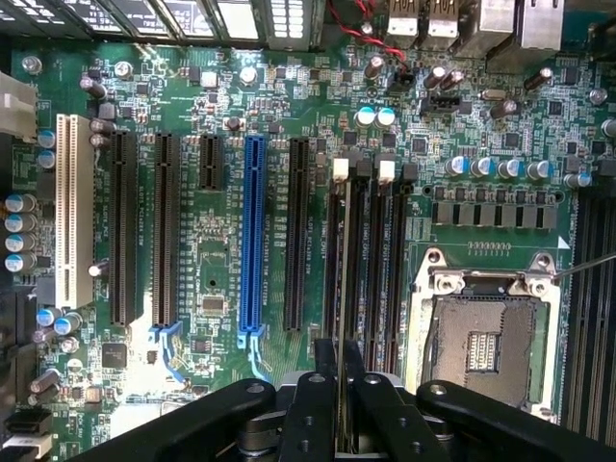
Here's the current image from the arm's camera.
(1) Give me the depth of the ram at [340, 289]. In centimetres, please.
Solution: 18.2 cm
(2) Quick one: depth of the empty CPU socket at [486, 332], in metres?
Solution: 0.188 m
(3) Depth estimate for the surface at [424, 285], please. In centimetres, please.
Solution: 18.6 cm
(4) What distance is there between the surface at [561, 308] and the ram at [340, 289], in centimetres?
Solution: 11.5 cm
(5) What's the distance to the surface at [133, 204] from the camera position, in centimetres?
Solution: 17.9 cm
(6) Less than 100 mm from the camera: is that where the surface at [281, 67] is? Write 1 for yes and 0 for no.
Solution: 0
